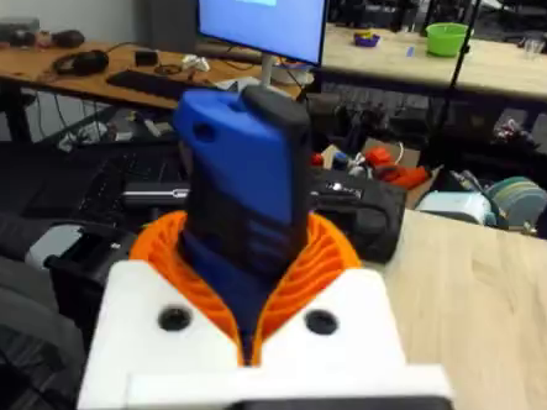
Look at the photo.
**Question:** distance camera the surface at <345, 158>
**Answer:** 114.8 centimeters

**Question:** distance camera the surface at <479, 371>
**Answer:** 58.4 centimeters

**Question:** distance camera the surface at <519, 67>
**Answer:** 249.3 centimeters

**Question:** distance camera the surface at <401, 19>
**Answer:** 449.2 centimeters

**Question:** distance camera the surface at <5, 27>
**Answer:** 207.9 centimeters

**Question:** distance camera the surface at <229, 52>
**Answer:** 225.1 centimeters

